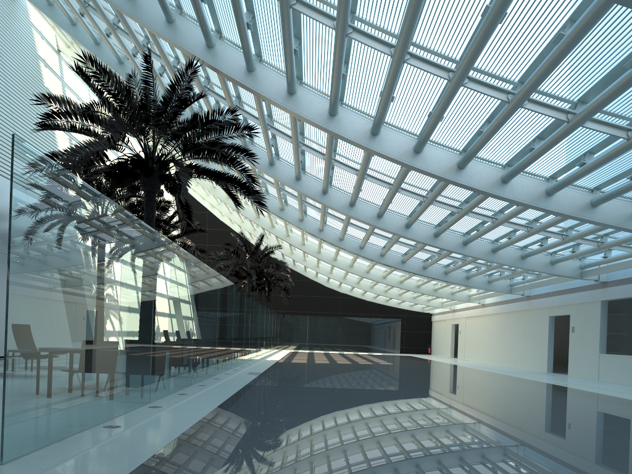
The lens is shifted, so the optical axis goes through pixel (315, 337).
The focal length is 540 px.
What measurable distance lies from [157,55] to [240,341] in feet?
29.2

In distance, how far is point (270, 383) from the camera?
1279cm

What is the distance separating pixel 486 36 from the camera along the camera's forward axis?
6792 mm

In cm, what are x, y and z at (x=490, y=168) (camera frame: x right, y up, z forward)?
(360, 347, 1111)

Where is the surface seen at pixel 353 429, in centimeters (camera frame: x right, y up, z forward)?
(47, -117, 680)

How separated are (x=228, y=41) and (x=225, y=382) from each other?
23.9ft

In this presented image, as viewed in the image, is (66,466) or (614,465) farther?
(614,465)

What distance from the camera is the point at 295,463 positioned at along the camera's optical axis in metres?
4.91

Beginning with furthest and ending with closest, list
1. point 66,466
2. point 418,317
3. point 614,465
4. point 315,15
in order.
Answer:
point 418,317, point 315,15, point 614,465, point 66,466

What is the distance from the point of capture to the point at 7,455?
4.36 meters

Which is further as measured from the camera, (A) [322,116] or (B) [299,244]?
(B) [299,244]

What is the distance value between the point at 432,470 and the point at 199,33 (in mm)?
10274

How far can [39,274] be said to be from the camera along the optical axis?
4.77 meters

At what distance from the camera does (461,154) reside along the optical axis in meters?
11.2

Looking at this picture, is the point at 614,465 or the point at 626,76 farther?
the point at 626,76

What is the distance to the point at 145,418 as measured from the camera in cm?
679

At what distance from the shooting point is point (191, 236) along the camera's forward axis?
41.9 metres

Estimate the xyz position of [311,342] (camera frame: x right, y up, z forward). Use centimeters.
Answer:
(-35, -43, 4068)

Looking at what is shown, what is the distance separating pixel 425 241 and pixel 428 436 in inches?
459

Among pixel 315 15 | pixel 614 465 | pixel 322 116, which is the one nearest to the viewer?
pixel 614 465

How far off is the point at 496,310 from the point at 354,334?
14.8 metres

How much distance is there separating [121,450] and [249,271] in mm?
25291

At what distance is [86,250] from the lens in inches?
225
